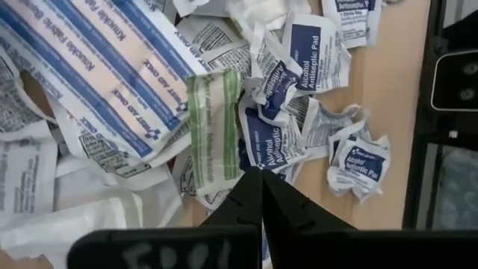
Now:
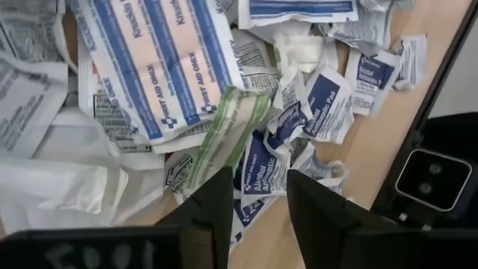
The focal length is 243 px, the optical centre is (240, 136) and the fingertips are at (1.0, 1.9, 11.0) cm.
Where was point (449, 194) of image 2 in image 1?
out of view
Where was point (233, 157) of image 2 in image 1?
[228, 143]
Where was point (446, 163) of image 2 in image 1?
out of view
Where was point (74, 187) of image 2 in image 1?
[98, 223]
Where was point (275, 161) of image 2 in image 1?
[280, 130]
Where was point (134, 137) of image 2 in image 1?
[128, 161]
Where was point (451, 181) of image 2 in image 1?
out of view
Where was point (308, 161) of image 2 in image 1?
[317, 117]
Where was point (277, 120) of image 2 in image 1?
[263, 90]
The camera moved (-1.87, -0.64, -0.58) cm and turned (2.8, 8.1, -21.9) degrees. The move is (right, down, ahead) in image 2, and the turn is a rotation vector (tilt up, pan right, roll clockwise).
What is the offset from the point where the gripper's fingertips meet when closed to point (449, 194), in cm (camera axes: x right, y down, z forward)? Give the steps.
In image 1: out of view, so can't triangulate
Depth by eye ≈ 18.9 cm
Right of the camera ≈ 16.5 cm
Down from the camera ≈ 4.6 cm
Offset = (right, down, depth) - fingertips = (16.5, 4.6, 18.9) - (1.0, 1.9, 11.0) = (15.5, 2.7, 7.9) cm
Between the fingers? no
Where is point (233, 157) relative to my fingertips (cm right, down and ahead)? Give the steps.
In image 1: (228, 143)
Lens distortion: small
Without the rotation = (228, 143) rotated by (-2.8, -8.1, 21.9) degrees = (190, 143)
Shift in x = 190 - 233 = -43 px
Pixels from centre = 190 - 240 = -50 px
Depth = (focal length × move right - pixels from centre × move ahead) / shift = (243 × (-1.87) - (-50) × (-0.58)) / (-43) = (-454.41 - 29) / (-43) = -483.41 / (-43) = 11.2 cm
Right of the camera = (x - centre x) × depth / focal length = (233 - 240) × 11.2 / 243 = -0.3 cm
Down from the camera = (y - centre y) × depth / focal length = (157 - 136) × 11.2 / 243 = 1.0 cm
Offset = (right, down, depth) - fingertips = (-0.3, 1.0, 11.2) - (1.0, 1.9, 11.0) = (-1.3, -0.9, 0.2) cm
Between the fingers? maybe
